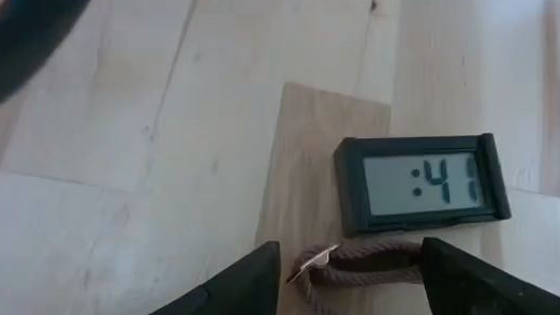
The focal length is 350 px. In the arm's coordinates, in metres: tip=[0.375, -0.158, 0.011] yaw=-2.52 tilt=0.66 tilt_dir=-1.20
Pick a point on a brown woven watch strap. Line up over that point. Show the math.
Brown woven watch strap: at (374, 266)
Going straight down, the gripper lands at: (346, 257)
Gap right in the image ≈ 0.010 m
Gap up in the image ≈ -0.003 m
Image right, in the arm's axes = (cos(yaw), sin(yaw)) = (cos(-2.52), sin(-2.52)) = (-0.813, -0.582)
Image up, in the arm's axes = (-sin(yaw), cos(yaw)) = (0.582, -0.813)
Move = gap right × image right + gap up × image up = 0.010 × (-0.813, -0.582) + (-0.003) × (0.582, -0.813) = (-0.010, -0.003) m
Target = tip + move = (0.375, -0.158) + (-0.010, -0.003) = (0.365, -0.161) m
Distance to move = √((-0.010)² + (-0.003)²) = 0.010 m
Already lined up (within 0.02 m)? 0.010 < 0.02, so yes
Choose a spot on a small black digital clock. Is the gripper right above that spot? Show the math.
Small black digital clock: at (423, 183)
Going straight down, the gripper lands at: (346, 257)
Gap right in the image ≈ 0.029 m
Gap up in the image ≈ 0.027 m
Image right, in the arm's axes = (cos(yaw), sin(yaw)) = (cos(-2.52), sin(-2.52)) = (-0.813, -0.582)
Image up, in the arm's axes = (-sin(yaw), cos(yaw)) = (0.582, -0.813)
Move = gap right × image right + gap up × image up = 0.029 × (-0.813, -0.582) + 0.027 × (0.582, -0.813) = (-0.008, -0.039) m
Target = tip + move = (0.375, -0.158) + (-0.008, -0.039) = (0.367, -0.197) m
Distance to move = √((-0.008)² + (-0.039)²) = 0.040 m
Lined up (within 0.02 m)? 0.040 ≥ 0.02, so no
